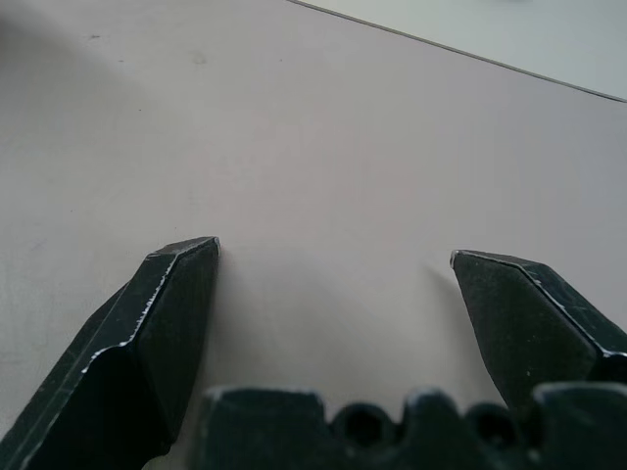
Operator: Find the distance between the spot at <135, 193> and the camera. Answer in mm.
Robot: 111 mm
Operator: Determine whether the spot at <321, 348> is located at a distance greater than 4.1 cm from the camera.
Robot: yes
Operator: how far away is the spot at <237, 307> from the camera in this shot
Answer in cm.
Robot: 9.7 cm
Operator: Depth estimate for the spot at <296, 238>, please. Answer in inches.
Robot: 4.4 in
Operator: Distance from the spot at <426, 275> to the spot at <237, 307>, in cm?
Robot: 5.6 cm
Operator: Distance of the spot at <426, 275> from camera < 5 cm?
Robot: no
